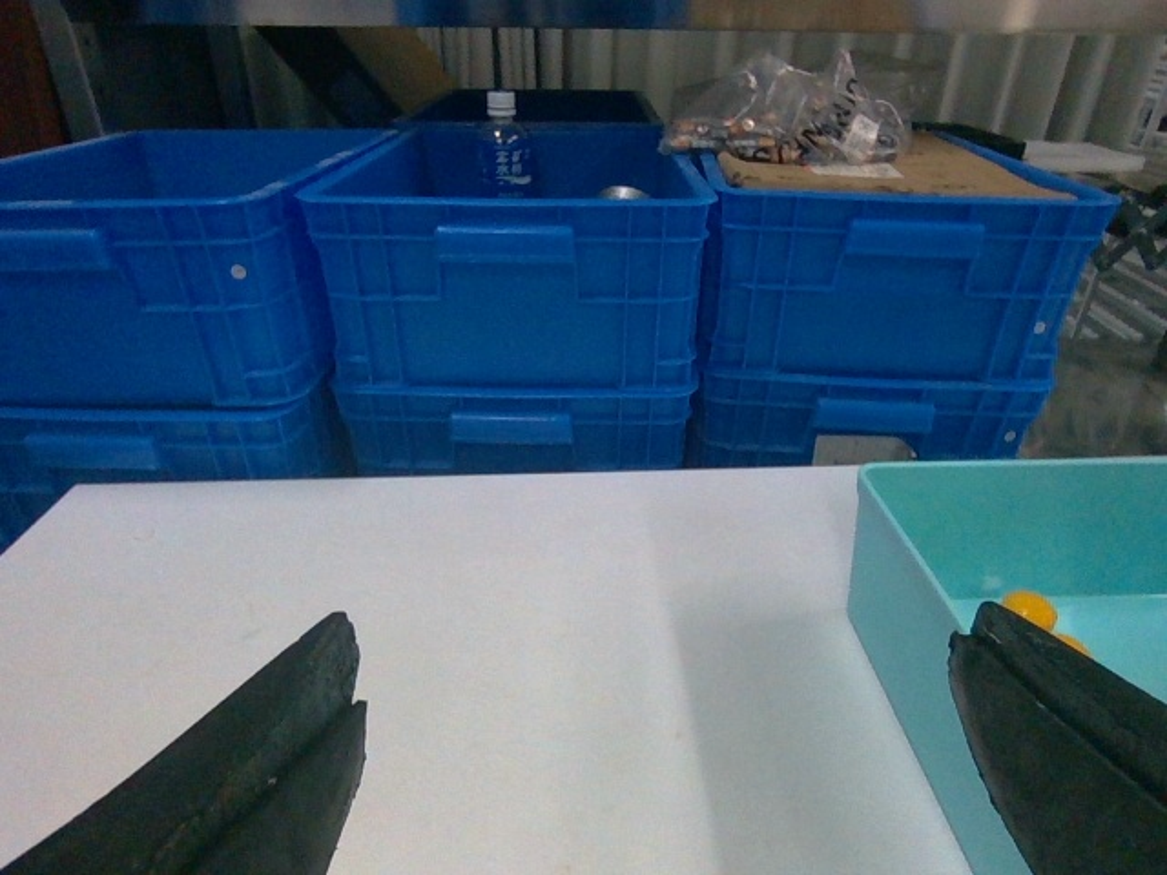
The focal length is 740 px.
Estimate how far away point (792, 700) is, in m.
0.397
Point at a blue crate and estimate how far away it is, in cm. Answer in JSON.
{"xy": [566, 287], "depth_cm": 56.9}
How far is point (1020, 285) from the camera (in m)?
0.602
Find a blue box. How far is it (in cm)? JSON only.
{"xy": [950, 536], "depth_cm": 44.2}
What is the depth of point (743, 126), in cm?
74.3
